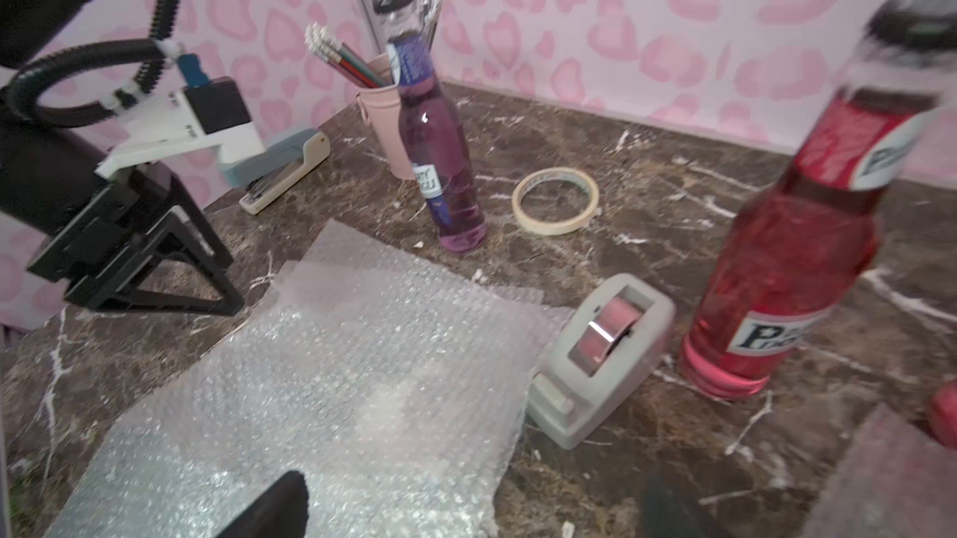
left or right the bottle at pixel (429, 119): left
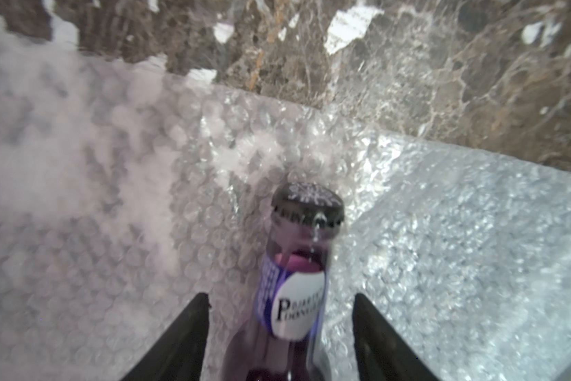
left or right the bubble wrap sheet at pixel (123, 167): left
